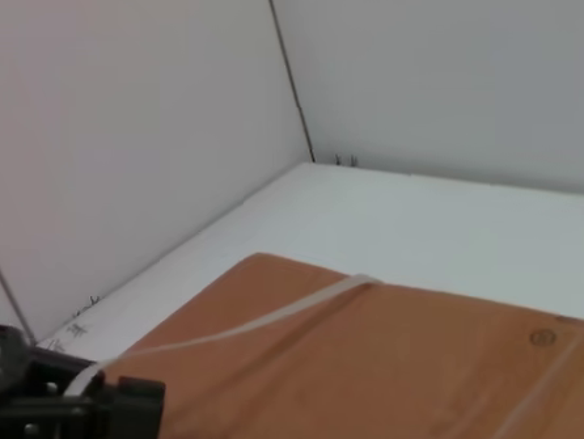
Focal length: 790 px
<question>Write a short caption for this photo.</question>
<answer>Brown-orange item in a white corner</answer>
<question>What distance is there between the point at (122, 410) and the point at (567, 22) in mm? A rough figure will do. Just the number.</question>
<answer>490</answer>
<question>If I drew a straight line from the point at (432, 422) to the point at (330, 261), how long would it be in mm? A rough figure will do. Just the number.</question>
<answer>275</answer>
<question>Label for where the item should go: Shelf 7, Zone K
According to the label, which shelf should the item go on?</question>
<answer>The item should go on shelf 7.</answer>
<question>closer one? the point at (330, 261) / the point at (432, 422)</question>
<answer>point at (432, 422)</answer>
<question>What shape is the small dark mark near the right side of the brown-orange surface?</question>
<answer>Roughly round or oval</answer>
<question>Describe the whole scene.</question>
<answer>A flat-looking brown-orange item with a pale strip across it rests on a white surface. Plain whitish walls meet in a corner behind it, and there are a few small dark marks near their base. Part of a black mechanical device shows at the lower left.</answer>
